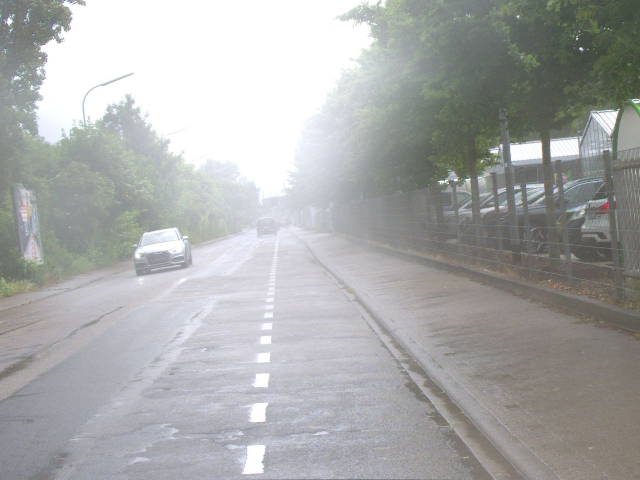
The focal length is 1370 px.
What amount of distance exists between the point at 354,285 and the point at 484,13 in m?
9.28

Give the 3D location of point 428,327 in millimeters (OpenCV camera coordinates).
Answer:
(1327, 1073, 16821)

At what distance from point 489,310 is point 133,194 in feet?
167

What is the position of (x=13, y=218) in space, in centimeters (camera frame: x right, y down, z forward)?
(-1113, -79, 4985)

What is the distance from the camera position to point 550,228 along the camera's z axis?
729 inches

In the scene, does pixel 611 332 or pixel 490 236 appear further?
pixel 490 236

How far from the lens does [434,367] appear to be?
1301 centimetres

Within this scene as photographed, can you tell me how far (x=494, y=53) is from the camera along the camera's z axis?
67.6ft

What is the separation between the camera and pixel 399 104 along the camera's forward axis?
28116 mm

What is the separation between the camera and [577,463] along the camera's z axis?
25.3 ft

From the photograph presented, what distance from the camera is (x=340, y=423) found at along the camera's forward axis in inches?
388

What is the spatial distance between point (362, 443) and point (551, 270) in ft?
33.7

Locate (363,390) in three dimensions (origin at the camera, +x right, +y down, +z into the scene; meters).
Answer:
(0.36, 1.27, 11.63)

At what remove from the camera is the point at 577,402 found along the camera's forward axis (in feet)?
31.6

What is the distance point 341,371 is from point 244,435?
347 centimetres

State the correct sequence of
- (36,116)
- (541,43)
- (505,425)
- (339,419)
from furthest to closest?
(36,116)
(541,43)
(339,419)
(505,425)

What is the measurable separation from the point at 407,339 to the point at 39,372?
421cm

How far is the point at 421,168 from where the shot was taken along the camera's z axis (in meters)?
36.7

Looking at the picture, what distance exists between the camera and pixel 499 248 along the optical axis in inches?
911

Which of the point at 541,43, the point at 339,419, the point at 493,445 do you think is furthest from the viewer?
the point at 541,43

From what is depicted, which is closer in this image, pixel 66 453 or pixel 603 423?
pixel 603 423

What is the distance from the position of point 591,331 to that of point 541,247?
559 cm

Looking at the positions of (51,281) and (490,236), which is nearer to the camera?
(490,236)
